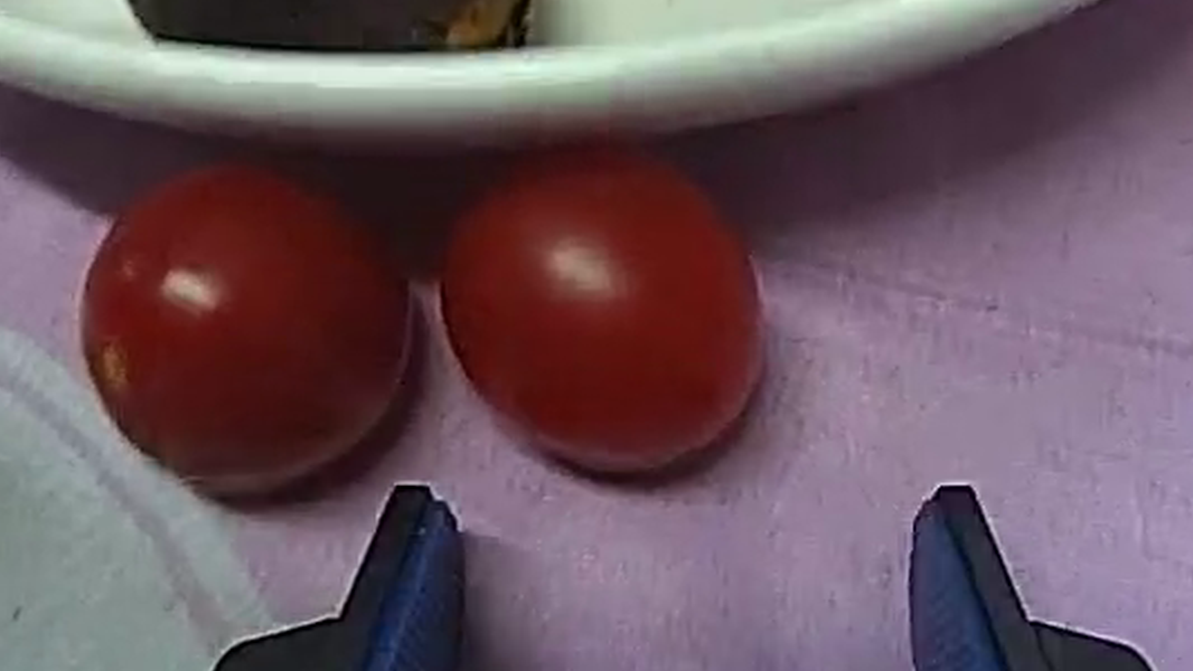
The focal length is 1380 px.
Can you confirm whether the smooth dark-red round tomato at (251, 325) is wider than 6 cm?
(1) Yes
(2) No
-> (2)
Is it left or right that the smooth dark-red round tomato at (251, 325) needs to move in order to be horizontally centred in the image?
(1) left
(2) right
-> (2)
